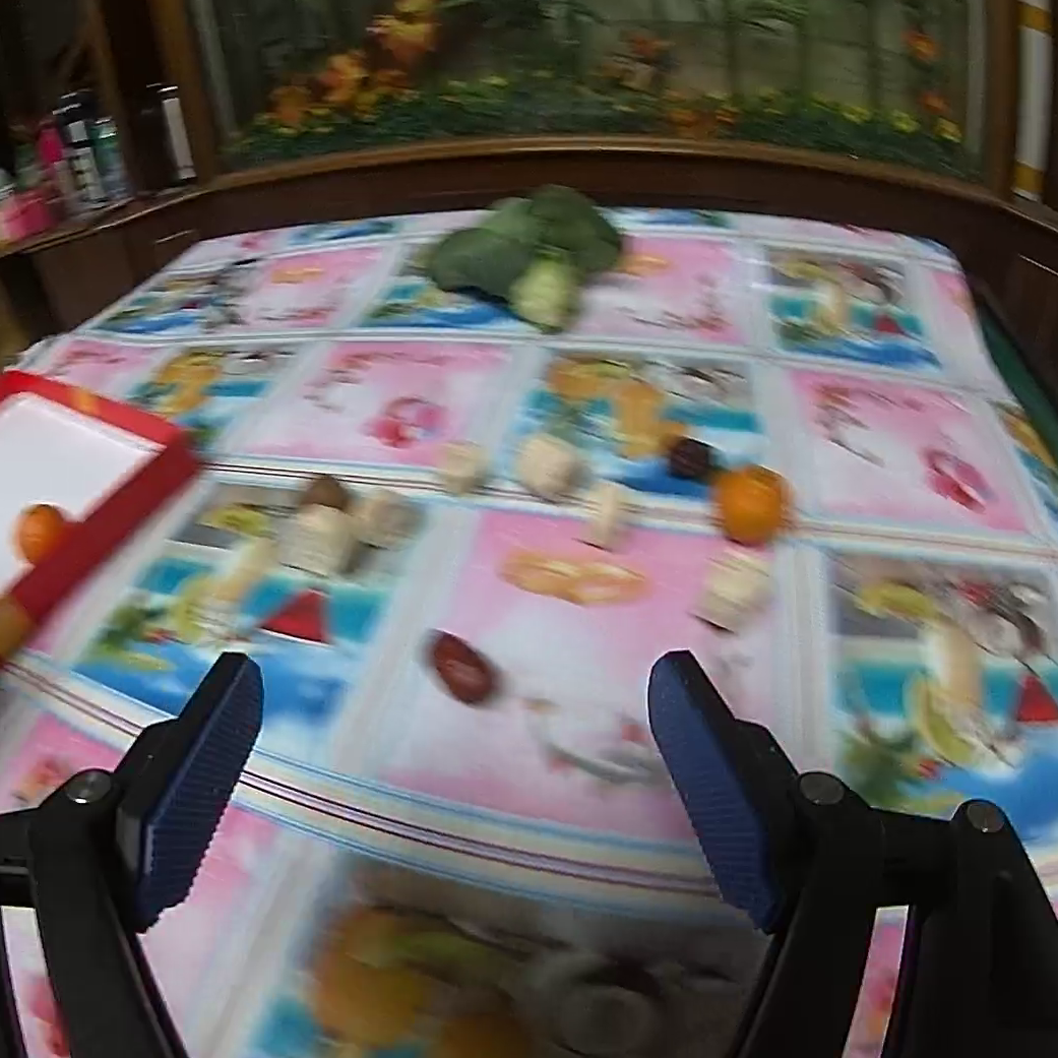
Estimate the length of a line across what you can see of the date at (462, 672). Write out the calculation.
Actual span ≈ 2.8 cm
Edges: (427, 643), (495, 698)
Span in pixels = sqrt((495 - 427)^2 + (698 - 643)^2) = 87 px
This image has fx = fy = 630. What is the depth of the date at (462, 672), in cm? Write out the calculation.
Distance = focal length * actual span / span in pixels = 630 * 2.8 / 87 = 20.3 cm
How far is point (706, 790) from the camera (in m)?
0.080
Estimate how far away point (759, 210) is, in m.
0.974
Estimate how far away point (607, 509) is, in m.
0.223
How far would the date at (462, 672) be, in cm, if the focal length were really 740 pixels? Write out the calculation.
Distance = focal length * actual span / span in pixels = 740 * 2.8 / 87 = 23.8 cm
